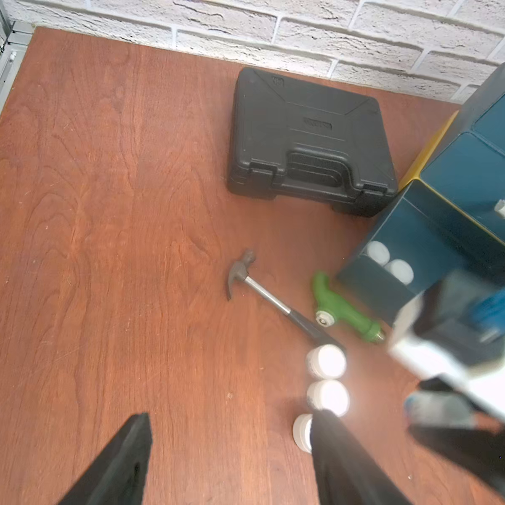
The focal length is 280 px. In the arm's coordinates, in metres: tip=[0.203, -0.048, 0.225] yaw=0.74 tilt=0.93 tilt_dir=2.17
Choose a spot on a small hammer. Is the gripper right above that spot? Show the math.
Small hammer: pixel (237, 272)
Where the gripper would land: (194, 409)
Offset right in the picture ≈ 0.045 m
Offset up in the picture ≈ 0.141 m
Picture right, in the arm's axes = (cos(yaw), sin(yaw)) = (cos(0.74), sin(0.74)) = (0.738, 0.674)
Picture up, in the arm's axes = (-sin(yaw), cos(yaw)) = (-0.674, 0.738)
Move = offset right × picture right + offset up × picture up = 0.045 × (0.738, 0.674) + 0.141 × (-0.674, 0.738) = (-0.062, 0.134) m
Goal = tip + move = (0.203, -0.048) + (-0.062, 0.134) = (0.141, 0.086) m
Length of the move = √((-0.062)² + 0.134²) = 0.148 m
Lined up (within 0.02 m)? 0.148 ≥ 0.02, so no
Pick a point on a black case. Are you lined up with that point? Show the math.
Black case: pixel (308, 135)
Where the gripper would land: (194, 409)
Offset right in the picture ≈ 0.133 m
Offset up in the picture ≈ 0.315 m
Picture right, in the arm's axes = (cos(yaw), sin(yaw)) = (cos(0.74), sin(0.74)) = (0.738, 0.674)
Picture up, in the arm's axes = (-sin(yaw), cos(yaw)) = (-0.674, 0.738)
Move = offset right × picture right + offset up × picture up = 0.133 × (0.738, 0.674) + 0.315 × (-0.674, 0.738) = (-0.114, 0.322) m
Goal = tip + move = (0.203, -0.048) + (-0.114, 0.322) = (0.089, 0.274) m
Length of the move = √((-0.114)² + 0.322²) = 0.342 m
Lined up (within 0.02 m)? 0.342 ≥ 0.02, so no
